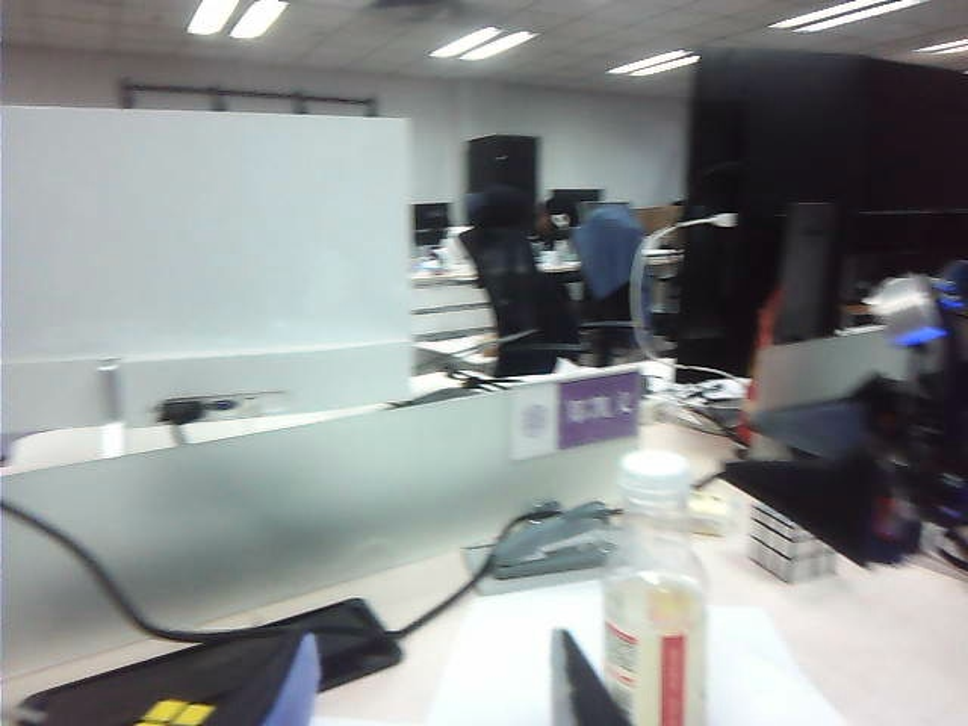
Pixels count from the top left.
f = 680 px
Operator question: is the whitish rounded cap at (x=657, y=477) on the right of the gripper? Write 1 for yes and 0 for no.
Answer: 1
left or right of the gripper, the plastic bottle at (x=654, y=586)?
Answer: Right.
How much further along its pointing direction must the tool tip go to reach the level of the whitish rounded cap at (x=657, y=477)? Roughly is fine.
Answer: Approx. 26 cm.
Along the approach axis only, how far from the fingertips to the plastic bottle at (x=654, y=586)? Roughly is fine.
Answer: Approx. 22 cm.
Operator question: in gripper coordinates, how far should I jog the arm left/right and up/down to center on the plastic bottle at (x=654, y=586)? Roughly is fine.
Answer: Right: 10 cm and down: 22 cm.
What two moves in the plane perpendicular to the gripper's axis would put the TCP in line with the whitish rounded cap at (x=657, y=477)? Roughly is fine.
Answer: Right: 10 cm and down: 17 cm.
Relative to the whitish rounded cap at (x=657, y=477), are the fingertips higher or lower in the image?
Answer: Lower.
